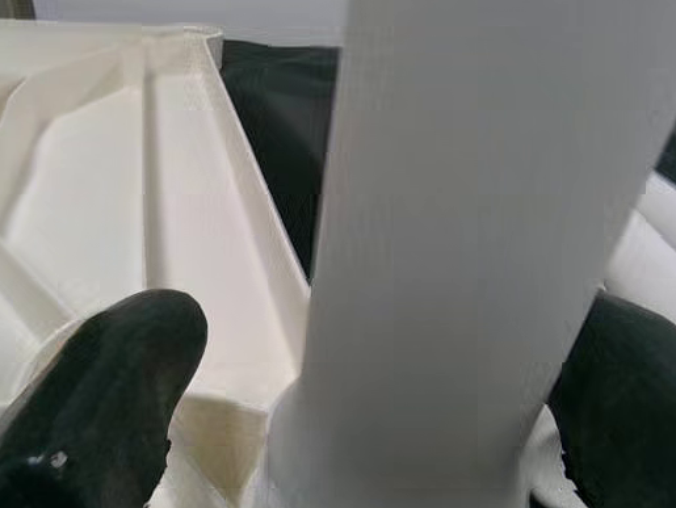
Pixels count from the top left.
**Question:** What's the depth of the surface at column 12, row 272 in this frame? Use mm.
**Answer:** about 173 mm

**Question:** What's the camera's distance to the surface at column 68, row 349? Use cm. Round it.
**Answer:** about 7 cm

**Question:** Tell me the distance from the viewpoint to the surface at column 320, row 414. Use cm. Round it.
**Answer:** about 7 cm

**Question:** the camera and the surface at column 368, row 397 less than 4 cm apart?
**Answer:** no

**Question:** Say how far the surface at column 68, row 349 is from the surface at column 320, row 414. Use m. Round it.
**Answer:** about 0.03 m

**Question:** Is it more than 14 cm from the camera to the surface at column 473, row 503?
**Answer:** no

